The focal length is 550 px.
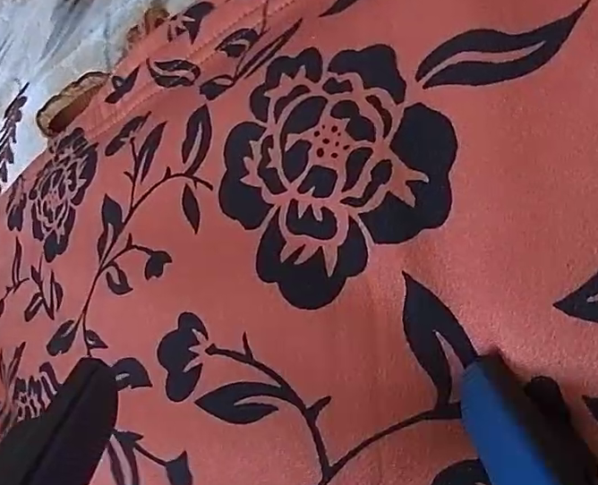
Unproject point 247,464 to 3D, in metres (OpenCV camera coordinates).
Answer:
(-0.013, 0.060, 0.139)

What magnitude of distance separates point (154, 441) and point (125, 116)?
147 millimetres

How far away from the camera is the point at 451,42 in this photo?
0.126 meters

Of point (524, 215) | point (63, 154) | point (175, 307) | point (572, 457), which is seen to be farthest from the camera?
point (63, 154)

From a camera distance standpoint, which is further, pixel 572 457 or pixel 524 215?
pixel 524 215

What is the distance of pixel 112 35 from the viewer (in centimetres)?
31.8

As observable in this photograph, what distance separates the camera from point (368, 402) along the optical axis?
123 millimetres

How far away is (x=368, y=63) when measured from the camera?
0.144m

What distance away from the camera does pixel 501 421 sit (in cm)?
9.2

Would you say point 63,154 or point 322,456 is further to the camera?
point 63,154

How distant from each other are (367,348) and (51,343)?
17.4cm

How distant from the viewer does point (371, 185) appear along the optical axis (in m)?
0.135

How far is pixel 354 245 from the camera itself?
0.135 meters

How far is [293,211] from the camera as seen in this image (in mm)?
151

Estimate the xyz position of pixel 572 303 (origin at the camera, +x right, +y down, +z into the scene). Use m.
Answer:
(0.052, 0.012, 0.096)

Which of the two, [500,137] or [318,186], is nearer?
[500,137]

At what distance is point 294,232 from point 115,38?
234mm

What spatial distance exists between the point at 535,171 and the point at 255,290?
0.270 ft

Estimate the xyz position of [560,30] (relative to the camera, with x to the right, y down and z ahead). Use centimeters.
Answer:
(5.9, -4.6, 10.7)

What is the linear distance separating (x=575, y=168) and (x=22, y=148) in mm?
400

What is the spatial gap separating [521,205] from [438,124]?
0.030 meters

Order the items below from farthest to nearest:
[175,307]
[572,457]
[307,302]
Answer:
[175,307] → [307,302] → [572,457]

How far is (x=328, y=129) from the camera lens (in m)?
0.148
